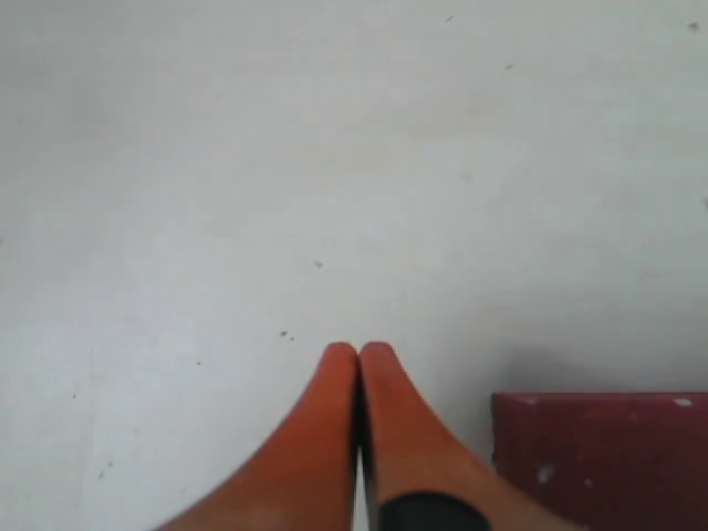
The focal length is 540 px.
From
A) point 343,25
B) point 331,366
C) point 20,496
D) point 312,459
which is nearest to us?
point 312,459

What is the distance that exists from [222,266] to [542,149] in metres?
0.129

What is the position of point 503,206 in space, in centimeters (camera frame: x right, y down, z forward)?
(5.7, -1.3, 20.6)

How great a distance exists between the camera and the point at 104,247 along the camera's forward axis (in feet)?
0.662

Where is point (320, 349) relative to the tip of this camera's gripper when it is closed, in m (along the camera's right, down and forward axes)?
(-0.013, 0.007, 0.074)

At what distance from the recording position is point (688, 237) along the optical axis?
8.10 inches

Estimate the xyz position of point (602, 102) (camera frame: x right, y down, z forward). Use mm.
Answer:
(99, -55, 216)

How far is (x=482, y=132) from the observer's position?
0.212 m

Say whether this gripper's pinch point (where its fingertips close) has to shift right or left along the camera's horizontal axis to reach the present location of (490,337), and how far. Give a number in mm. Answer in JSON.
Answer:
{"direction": "right", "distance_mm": 48}

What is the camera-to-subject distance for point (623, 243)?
20.4 cm

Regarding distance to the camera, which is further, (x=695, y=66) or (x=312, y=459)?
(x=695, y=66)

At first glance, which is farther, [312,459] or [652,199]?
[652,199]

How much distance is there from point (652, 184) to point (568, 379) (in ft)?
0.270

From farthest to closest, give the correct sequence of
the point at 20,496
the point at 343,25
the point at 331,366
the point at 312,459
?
1. the point at 343,25
2. the point at 20,496
3. the point at 331,366
4. the point at 312,459

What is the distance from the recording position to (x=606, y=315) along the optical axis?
0.650 feet

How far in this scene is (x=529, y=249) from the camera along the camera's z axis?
0.203 meters

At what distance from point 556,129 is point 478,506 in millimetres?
181

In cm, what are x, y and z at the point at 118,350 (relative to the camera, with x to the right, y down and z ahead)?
(-8.3, 3.9, 19.5)

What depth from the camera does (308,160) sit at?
0.209 metres

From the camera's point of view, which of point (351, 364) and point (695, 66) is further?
point (695, 66)

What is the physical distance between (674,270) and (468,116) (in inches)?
3.74

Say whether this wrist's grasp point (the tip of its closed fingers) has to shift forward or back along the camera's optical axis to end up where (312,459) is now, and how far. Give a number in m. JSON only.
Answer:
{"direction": "back", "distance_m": 0.046}

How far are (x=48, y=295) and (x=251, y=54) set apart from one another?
11.8 centimetres

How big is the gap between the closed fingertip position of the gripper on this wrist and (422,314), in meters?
0.080

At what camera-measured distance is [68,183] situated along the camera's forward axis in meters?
0.206

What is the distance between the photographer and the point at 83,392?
0.633 feet

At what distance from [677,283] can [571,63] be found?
0.094 m
